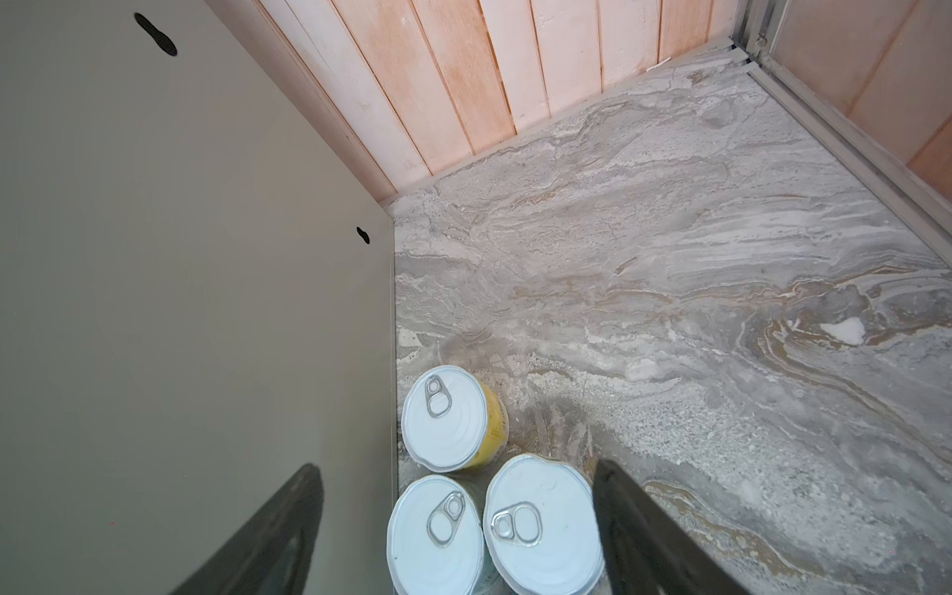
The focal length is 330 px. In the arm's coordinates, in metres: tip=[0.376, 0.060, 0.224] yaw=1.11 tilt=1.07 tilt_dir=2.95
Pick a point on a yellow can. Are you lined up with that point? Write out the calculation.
Yellow can: at (454, 422)
Spot straight below the gripper: (551, 493)
Offset right in the picture: about -0.067 m
Offset up in the picture: about 0.046 m
Picture right, in the arm's axes = (cos(yaw), sin(yaw)) = (cos(1.11), sin(1.11)) = (0.445, 0.896)
Picture up, in the arm's axes = (-sin(yaw), cos(yaw)) = (-0.896, 0.445)
Move = offset right * picture right + offset up * picture up = -0.067 * (0.445, 0.896) + 0.046 * (-0.896, 0.445) = (-0.071, -0.040) m
Target = tip + move = (0.376, 0.060) + (-0.071, -0.040) = (0.305, 0.020) m
Length of the move = sqrt((-0.071)^2 + (-0.040)^2) = 0.081 m
Lined up (within 0.02 m)? 0.081 >= 0.02, so no
